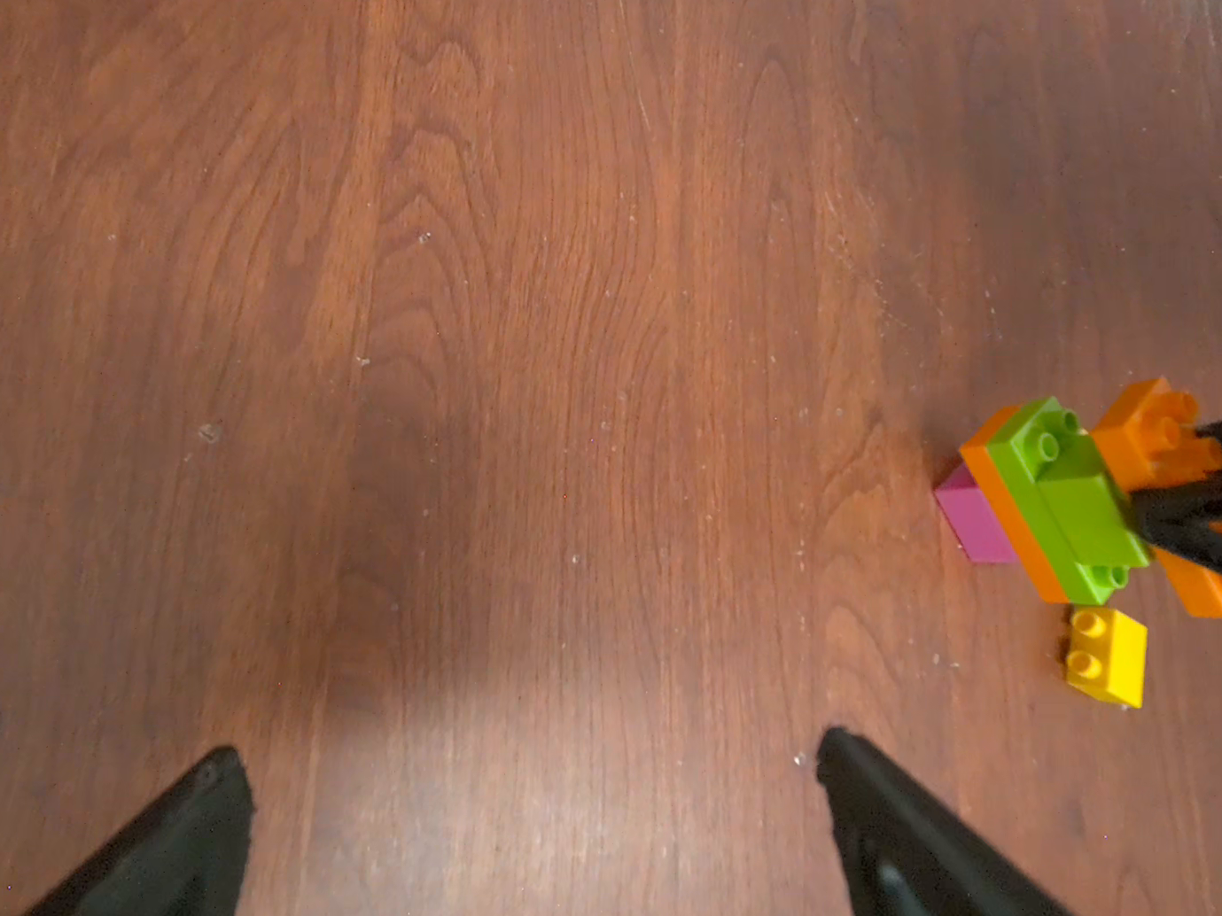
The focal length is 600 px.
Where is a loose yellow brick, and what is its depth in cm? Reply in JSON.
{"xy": [1105, 656], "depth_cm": 24.1}
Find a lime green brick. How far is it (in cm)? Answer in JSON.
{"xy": [1059, 500], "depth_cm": 21.5}
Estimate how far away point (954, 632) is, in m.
0.234
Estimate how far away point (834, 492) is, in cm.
22.8
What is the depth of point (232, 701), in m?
0.158
